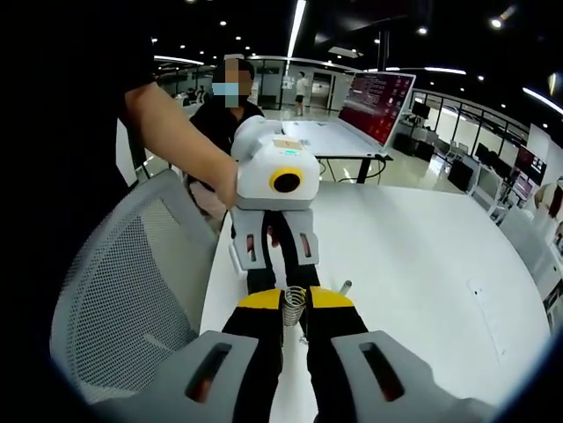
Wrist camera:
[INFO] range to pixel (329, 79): 470.1 cm.
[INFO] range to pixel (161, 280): 19.9 cm.
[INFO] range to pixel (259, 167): 14.2 cm.
